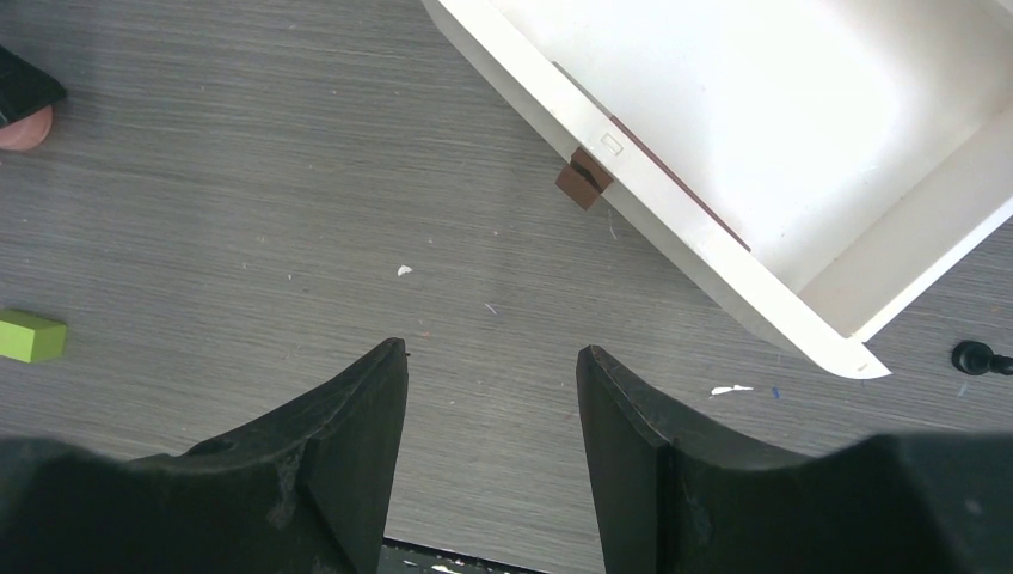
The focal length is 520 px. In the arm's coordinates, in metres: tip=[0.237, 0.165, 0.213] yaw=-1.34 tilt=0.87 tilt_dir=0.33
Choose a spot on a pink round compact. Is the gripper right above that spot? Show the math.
Pink round compact: pixel (26, 132)
Spot straight below the gripper: (528, 316)
Gap right in the image: about -0.350 m
Gap up in the image: about 0.128 m
Image right, in the arm's axes = (cos(yaw), sin(yaw)) = (cos(-1.34), sin(-1.34)) = (0.229, -0.973)
Image up, in the arm's axes = (-sin(yaw), cos(yaw)) = (0.973, 0.229)
Move = gap right * image right + gap up * image up = -0.350 * (0.229, -0.973) + 0.128 * (0.973, 0.229) = (0.044, 0.370) m
Target = tip + move = (0.237, 0.165) + (0.044, 0.370) = (0.281, 0.535) m
Length of the move = sqrt(0.044^2 + 0.370^2) = 0.373 m
Lined up (within 0.02 m)? 0.373 >= 0.02, so no
